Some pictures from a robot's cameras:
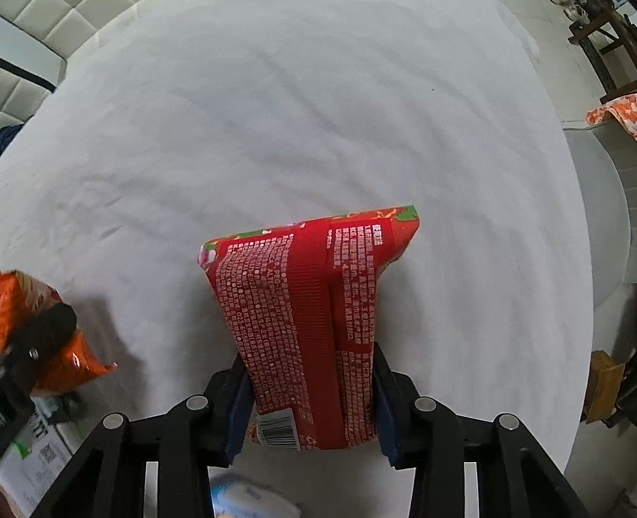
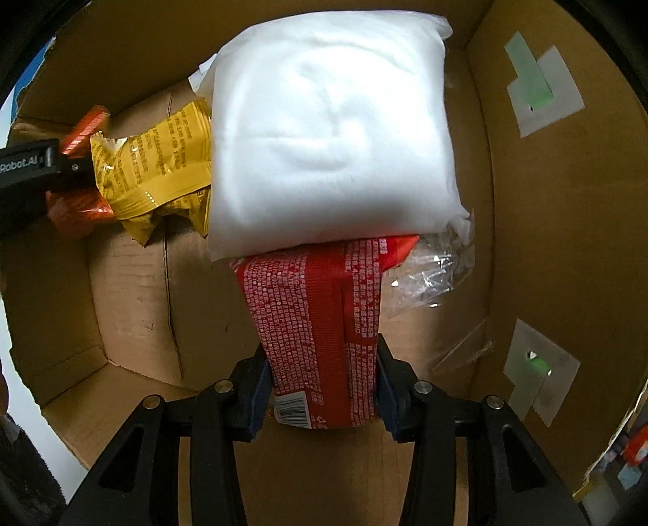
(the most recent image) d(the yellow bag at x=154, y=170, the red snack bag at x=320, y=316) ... 96 mm
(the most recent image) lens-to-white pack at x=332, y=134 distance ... 58 mm
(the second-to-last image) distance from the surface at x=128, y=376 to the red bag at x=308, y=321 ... 148 mm
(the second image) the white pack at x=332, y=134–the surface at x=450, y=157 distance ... 34 mm
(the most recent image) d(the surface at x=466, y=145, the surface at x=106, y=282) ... 270 mm
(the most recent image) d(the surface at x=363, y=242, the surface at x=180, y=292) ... 120 mm
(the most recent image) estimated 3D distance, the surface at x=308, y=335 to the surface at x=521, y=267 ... 98 mm
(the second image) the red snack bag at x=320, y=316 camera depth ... 83 mm
